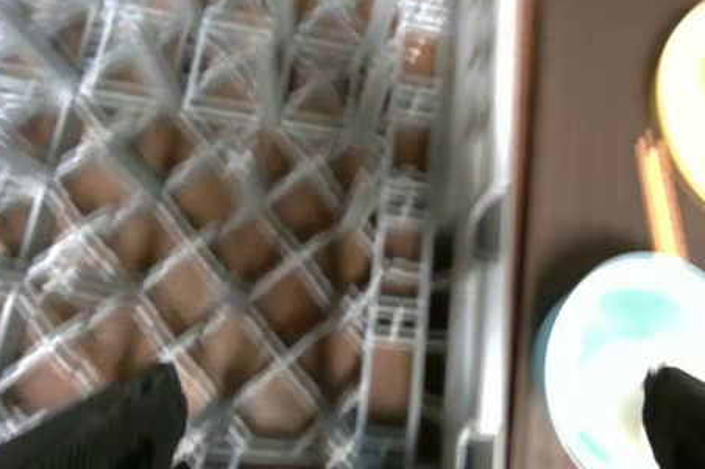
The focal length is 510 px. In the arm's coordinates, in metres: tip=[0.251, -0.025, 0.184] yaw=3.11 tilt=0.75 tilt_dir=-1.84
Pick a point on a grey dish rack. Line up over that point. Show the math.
Grey dish rack: pixel (234, 70)
Where the gripper would land: (330, 365)
Error right in the image ≈ -0.064 m
Error up in the image ≈ 0.161 m
Image right, in the arm's axes = (cos(yaw), sin(yaw)) = (cos(3.11), sin(3.11)) = (-1.000, 0.032)
Image up, in the arm's axes = (-sin(yaw), cos(yaw)) = (-0.032, -1.000)
Move = error right × image right + error up × image up = -0.064 × (-1.000, 0.032) + 0.161 × (-0.032, -1.000) = (0.059, -0.163) m
Goal = tip + move = (0.251, -0.025) + (0.059, -0.163) = (0.310, -0.188) m
Length of the move = √(0.059² + (-0.163)²) = 0.173 m
Already lined up (within 0.02 m)? 0.173 ≥ 0.02, so no
